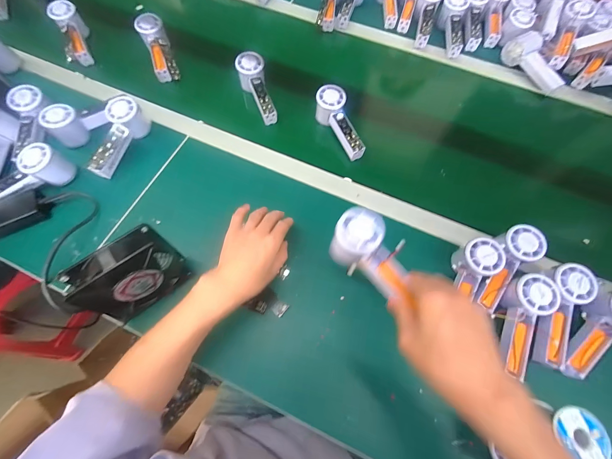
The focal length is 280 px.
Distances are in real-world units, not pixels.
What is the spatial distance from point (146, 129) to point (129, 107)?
5.4 cm

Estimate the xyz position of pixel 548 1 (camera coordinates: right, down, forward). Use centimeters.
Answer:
(56.7, -53.4, 64.7)

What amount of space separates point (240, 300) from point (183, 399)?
84.3cm

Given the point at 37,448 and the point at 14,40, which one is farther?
the point at 14,40

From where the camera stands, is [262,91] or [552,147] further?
[552,147]

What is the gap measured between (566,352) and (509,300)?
9.3cm

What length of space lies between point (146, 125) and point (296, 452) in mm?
647

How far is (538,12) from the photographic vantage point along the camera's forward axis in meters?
0.666

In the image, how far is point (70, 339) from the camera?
3.346ft

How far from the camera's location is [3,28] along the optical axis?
28.17 inches

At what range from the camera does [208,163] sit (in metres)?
0.541

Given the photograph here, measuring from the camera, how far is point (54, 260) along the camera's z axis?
44.6 centimetres

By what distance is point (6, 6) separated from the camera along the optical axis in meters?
0.724

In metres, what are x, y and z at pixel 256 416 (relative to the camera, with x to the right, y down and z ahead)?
(-0.094, 0.352, 0.519)

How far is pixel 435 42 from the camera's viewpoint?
0.721 m

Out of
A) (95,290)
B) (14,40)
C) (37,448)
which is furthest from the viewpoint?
(14,40)

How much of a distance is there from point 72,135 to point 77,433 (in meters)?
0.530

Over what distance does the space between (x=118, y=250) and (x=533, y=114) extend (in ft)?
3.854

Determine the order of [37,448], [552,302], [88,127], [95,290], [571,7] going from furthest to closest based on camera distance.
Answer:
1. [571,7]
2. [88,127]
3. [552,302]
4. [95,290]
5. [37,448]

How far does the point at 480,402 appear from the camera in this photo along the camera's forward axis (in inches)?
8.50

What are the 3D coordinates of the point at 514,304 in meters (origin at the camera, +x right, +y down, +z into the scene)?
(0.313, 0.113, 0.417)

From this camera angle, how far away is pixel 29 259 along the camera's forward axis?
49.2 cm

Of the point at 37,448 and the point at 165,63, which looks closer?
the point at 37,448
